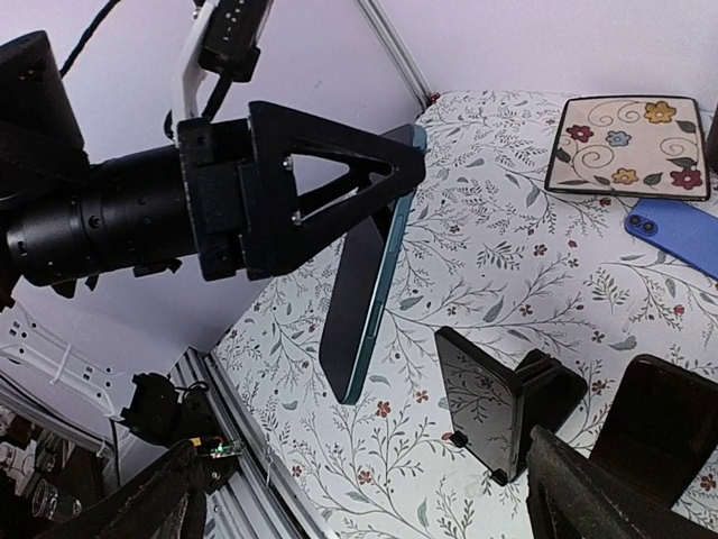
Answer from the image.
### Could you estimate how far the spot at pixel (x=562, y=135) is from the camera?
46.3 cm

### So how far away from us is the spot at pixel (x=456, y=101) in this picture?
70.9 cm

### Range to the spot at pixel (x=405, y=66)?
75.0 cm

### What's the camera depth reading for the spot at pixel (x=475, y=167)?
55.3 cm

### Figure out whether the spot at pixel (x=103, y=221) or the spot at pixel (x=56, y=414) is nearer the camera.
The spot at pixel (x=103, y=221)

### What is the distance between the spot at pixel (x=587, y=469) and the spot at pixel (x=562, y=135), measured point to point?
51.4 cm

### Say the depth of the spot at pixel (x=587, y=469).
6.7 cm

